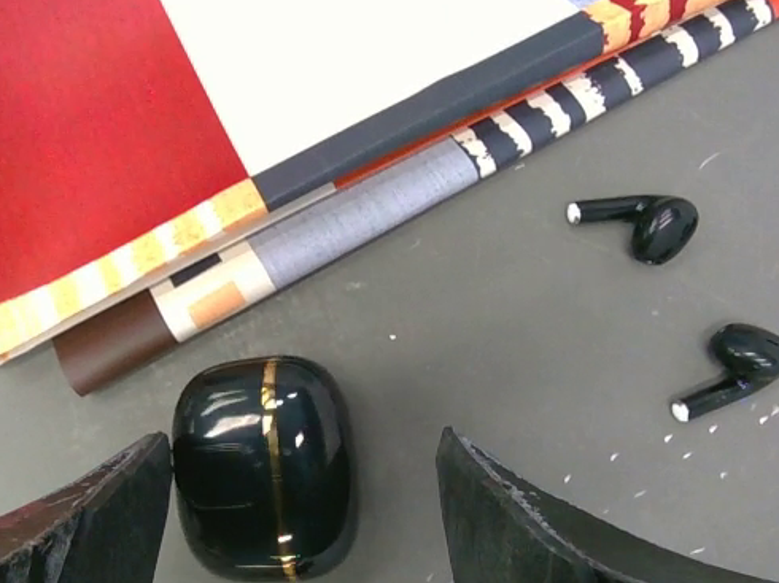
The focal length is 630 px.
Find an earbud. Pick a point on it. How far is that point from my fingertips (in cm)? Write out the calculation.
Where the fingertips would meet: pixel (305, 450), depth: about 14.9 cm
Earbud: pixel (754, 356), depth: about 15.9 cm
Ahead = object depth - fingertip depth = 15.9 - 14.9 = 1.0 cm
Right of the fingertips: about 11.6 cm
Down from the fingertips: about -2.3 cm
Straight-line distance = sqrt(ahead^2 + right^2 + down^2) = sqrt(1.0^2 + 11.6^2 + (-2.3)^2) = 11.9 cm
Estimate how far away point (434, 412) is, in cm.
16.8
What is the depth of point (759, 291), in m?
0.17
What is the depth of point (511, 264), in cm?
17.0
